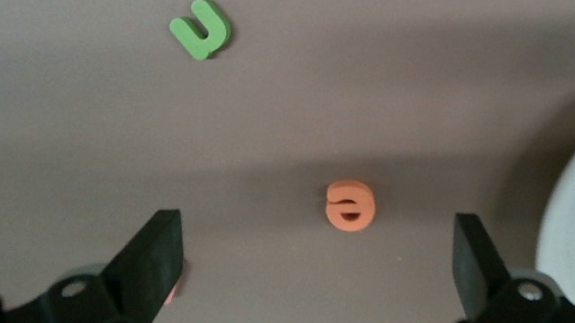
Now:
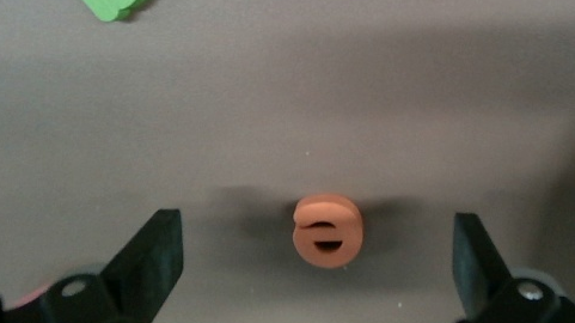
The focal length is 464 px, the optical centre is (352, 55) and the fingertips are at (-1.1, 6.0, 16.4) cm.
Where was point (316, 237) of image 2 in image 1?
[342, 210]
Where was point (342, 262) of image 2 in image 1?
[360, 228]
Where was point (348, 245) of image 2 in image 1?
[364, 215]
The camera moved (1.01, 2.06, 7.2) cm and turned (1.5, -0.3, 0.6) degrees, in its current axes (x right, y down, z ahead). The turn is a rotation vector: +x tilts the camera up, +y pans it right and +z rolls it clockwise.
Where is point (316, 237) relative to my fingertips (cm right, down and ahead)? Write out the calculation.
Match in image 1: (342, 210)
Lens distortion: small
Without the rotation = (342, 210) rotated by (-1.5, 0.3, -0.6) degrees = (346, 224)
Disparity in x = 346 − 316 = 30 px
Pixels from centre = 346 − 352 = -6 px
Depth = (focal length × move right − pixels from centre × move ahead) ÷ disparity = (464 × 1.01 − (-6) × 7.2) ÷ 30 = (468.64 − (-43.2)) ÷ 30 = 511.84 ÷ 30 = 17.1 cm
Right of the camera = (x − centre x) × depth ÷ focal length = (316 − 352) × 17.1 ÷ 464 = -1.3 cm
Down from the camera = (y − centre y) × depth ÷ focal length = (237 − 55) × 17.1 ÷ 464 = 6.7 cm
Offset = (right, down, depth) − fingertips = (-1.3, 6.7, 17.1) − (-1.1, 6.0, 16.4) = (-0.2, 0.7, 0.7) cm
Would the fingertips close on that exact spot? maybe
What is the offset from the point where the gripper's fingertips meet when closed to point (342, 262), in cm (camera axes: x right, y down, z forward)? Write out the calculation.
Match in image 1: (360, 228)
Lens distortion: small
Without the rotation = (360, 228) rotated by (-1.5, 0.3, -0.6) degrees = (364, 242)
Disparity in x = 364 − 342 = 22 px
Pixels from centre = 364 − 352 = 12 px
Depth = (focal length × move right − pixels from centre × move ahead) ÷ disparity = (464 × 1.01 − 12 × 7.2) ÷ 22 = (468.64 − 86.4) ÷ 22 = 382.24 ÷ 22 = 17.4 cm
Right of the camera = (x − centre x) × depth ÷ focal length = (342 − 352) × 17.4 ÷ 464 = -0.4 cm
Down from the camera = (y − centre y) × depth ÷ focal length = (262 − 55) × 17.4 ÷ 464 = 7.8 cm
Offset = (right, down, depth) − fingertips = (-0.4, 7.8, 17.4) − (-1.1, 6.0, 16.4) = (0.7, 1.8, 1.0) cm
Would the fingertips close on that exact spot? no
